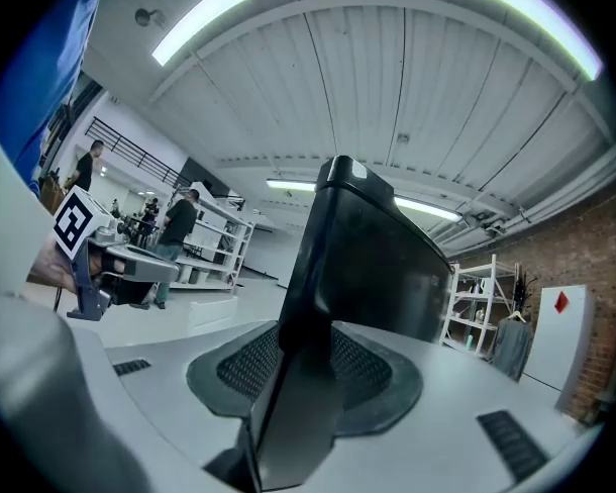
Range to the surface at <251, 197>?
436.1 centimeters
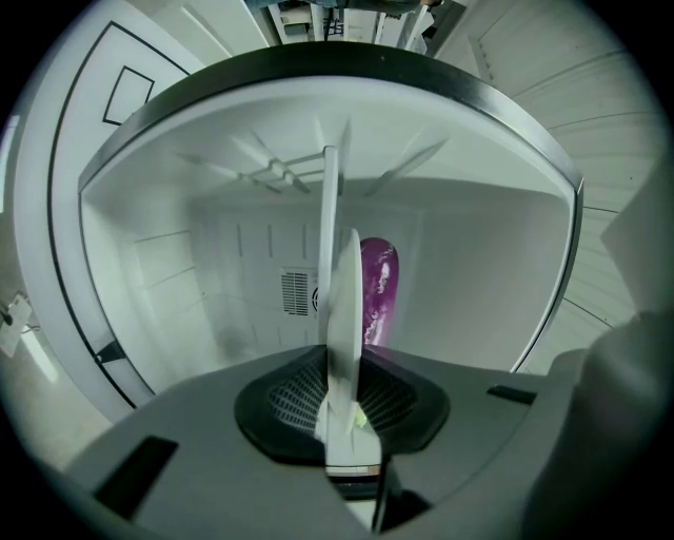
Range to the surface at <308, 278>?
26.2 centimeters
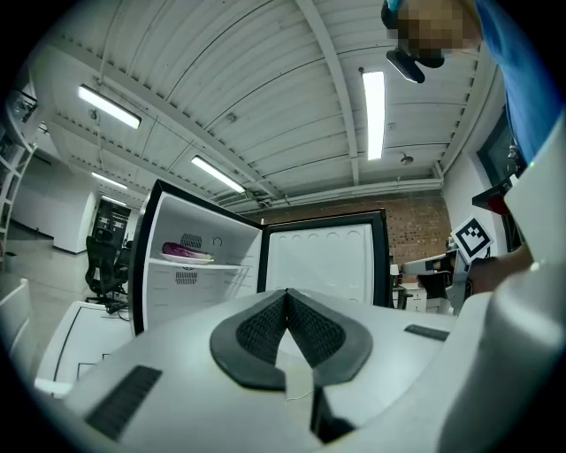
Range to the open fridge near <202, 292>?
47.7 centimeters
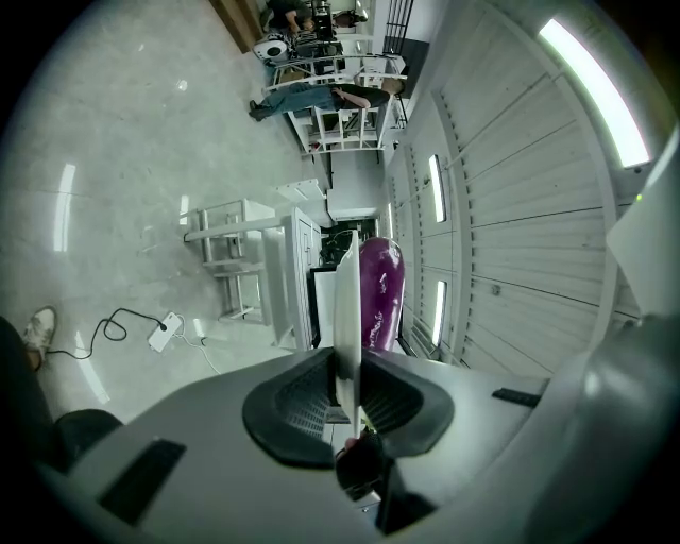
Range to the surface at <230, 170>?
115.8 centimeters
